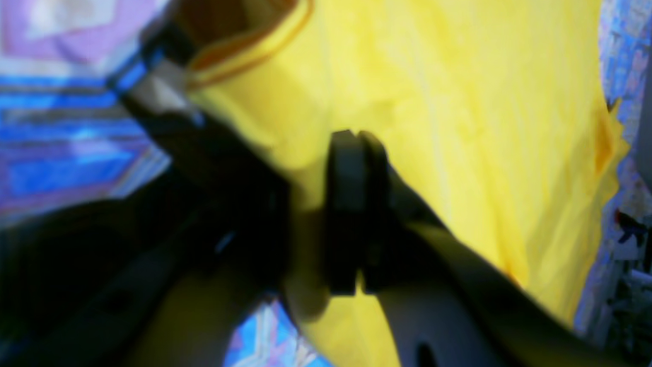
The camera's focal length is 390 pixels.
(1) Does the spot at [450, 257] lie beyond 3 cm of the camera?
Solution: Yes
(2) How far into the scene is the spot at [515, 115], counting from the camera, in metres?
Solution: Approx. 0.228 m
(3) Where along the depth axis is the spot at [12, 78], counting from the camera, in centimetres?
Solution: Approx. 7.0 cm
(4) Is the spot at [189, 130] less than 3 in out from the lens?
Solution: No
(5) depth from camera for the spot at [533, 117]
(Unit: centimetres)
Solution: Approx. 24.7 cm
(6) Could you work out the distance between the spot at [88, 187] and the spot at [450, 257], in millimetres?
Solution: Approx. 78 mm
